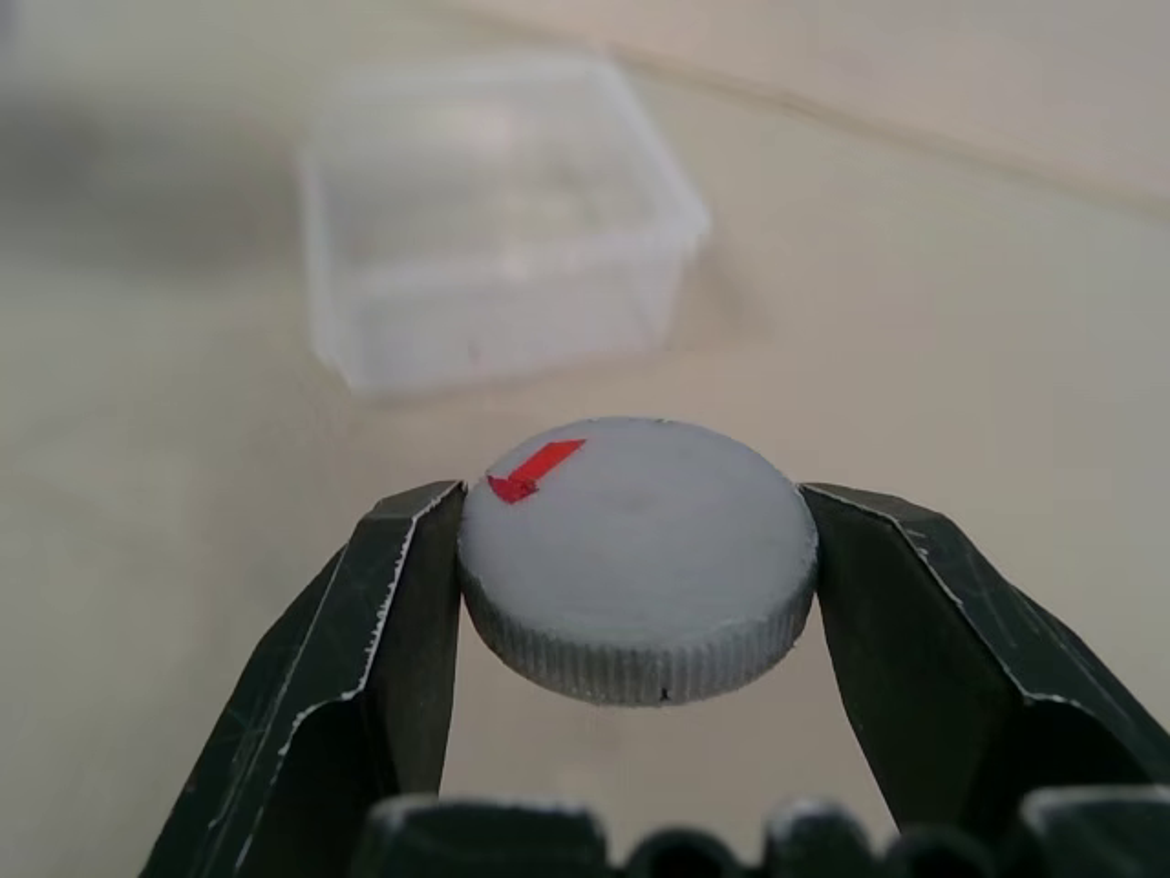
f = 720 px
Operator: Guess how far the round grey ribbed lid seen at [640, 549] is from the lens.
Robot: Looking through the camera, the round grey ribbed lid seen at [640, 549] is about 0.087 m away.
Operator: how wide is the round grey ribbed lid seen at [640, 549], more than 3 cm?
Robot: Yes.
